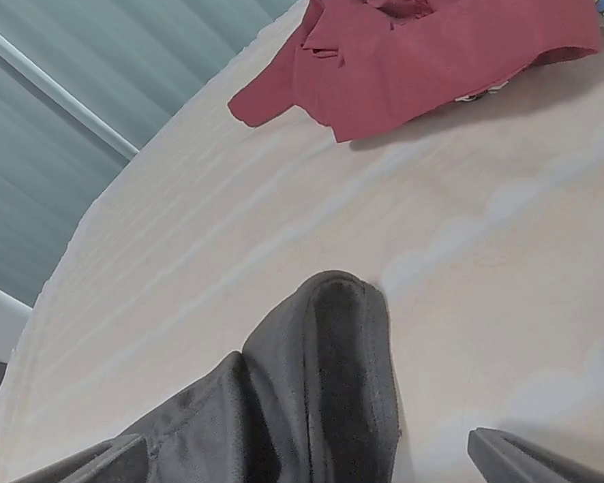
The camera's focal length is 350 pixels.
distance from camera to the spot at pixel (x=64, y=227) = 178.3 cm
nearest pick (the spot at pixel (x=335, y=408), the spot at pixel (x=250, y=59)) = the spot at pixel (x=335, y=408)
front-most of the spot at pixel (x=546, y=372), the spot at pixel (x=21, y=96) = the spot at pixel (x=546, y=372)
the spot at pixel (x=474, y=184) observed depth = 15.7 cm
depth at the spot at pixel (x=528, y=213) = 13.1 cm
